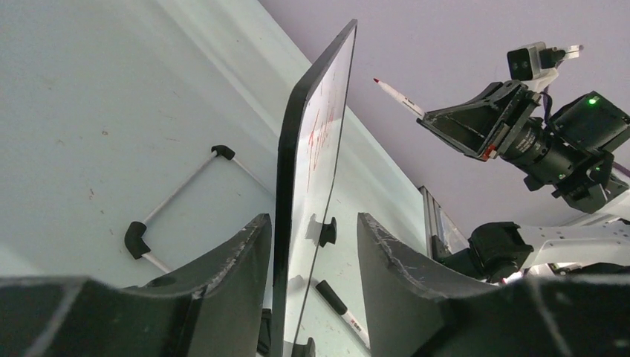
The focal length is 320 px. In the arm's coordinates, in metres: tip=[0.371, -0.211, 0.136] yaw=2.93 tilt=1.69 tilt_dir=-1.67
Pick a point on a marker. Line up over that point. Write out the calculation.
Marker: pixel (408, 105)
Where the gripper would land: (176, 318)
Gap right in the picture ~ 0.136 m
Gap up in the picture ~ 0.260 m
Picture right, in the arm's axes = (cos(yaw), sin(yaw)) = (cos(2.93), sin(2.93)) = (-0.978, 0.210)
Picture up, in the arm's axes = (-sin(yaw), cos(yaw)) = (-0.210, -0.978)
Move = gap right * picture right + gap up * picture up = 0.136 * (-0.978, 0.210) + 0.260 * (-0.210, -0.978) = (-0.188, -0.226) m
Goal = tip + move = (0.371, -0.211) + (-0.188, -0.226) = (0.183, -0.437) m
Distance to move = sqrt((-0.188)**2 + (-0.226)**2) = 0.294 m
Lined up before the move (within 0.02 m)? 0.294 >= 0.02, so no
